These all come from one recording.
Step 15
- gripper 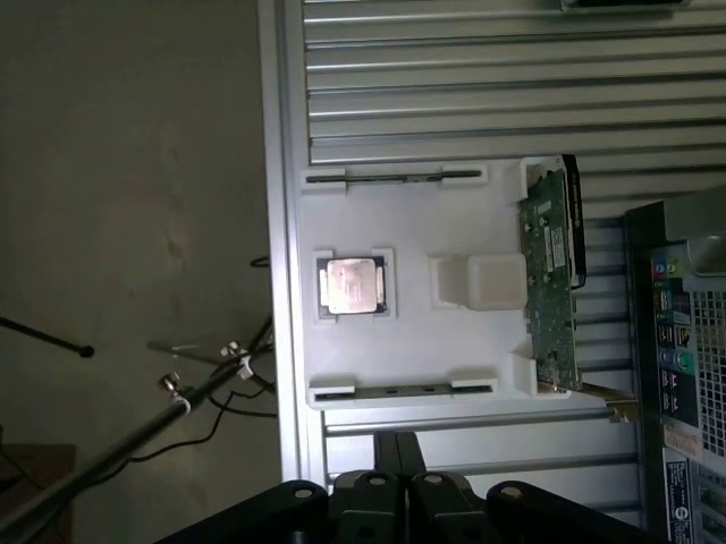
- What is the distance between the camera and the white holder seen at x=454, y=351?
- ~361mm
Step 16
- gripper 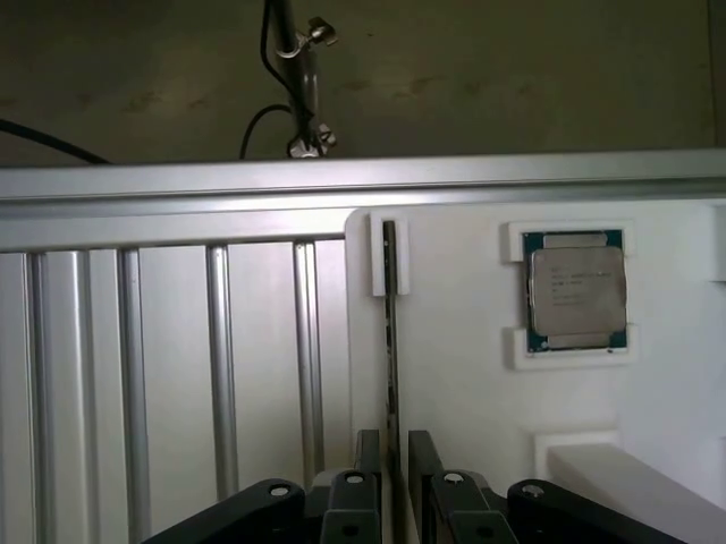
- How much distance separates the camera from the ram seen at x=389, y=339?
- ~190mm
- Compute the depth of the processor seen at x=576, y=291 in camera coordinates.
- ~193mm
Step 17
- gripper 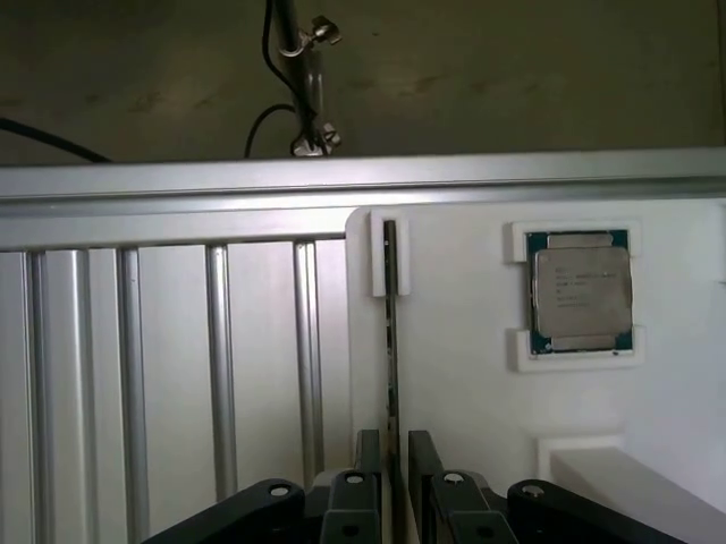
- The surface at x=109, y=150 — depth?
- ~1051mm
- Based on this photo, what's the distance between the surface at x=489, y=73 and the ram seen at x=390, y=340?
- ~1116mm
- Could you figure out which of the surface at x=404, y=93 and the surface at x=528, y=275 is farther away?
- the surface at x=404, y=93
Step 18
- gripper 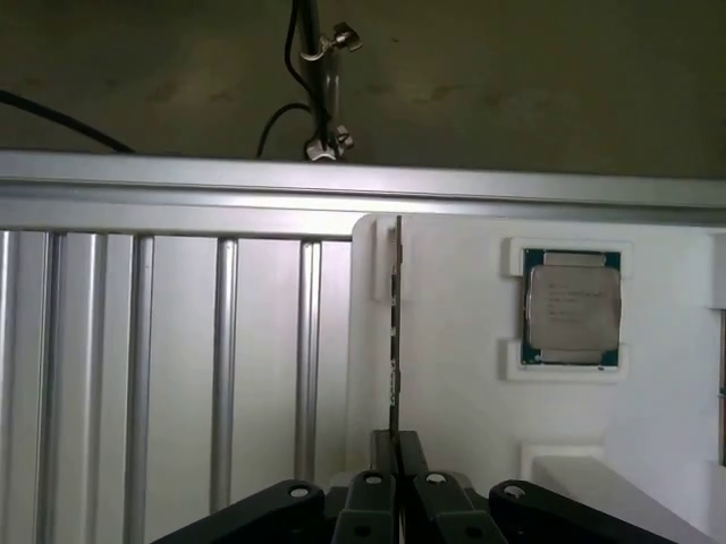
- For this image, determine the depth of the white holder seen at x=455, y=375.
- ~208mm
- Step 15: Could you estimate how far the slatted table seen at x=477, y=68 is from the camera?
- ~376mm
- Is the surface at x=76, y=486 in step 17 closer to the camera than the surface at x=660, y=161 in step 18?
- yes
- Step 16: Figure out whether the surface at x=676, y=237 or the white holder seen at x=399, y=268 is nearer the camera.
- the white holder seen at x=399, y=268
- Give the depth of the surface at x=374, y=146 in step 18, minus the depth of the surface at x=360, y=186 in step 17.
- 879mm
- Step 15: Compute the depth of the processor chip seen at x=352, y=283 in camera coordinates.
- ~348mm
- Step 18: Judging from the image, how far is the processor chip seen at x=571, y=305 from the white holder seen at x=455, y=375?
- ~61mm
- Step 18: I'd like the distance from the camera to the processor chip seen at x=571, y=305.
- ~198mm
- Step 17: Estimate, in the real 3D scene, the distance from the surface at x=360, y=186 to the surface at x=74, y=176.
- ~130mm
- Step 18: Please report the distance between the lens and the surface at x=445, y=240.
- ~211mm
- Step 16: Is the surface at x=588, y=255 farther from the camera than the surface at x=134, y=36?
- no
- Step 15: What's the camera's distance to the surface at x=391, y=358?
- ~361mm
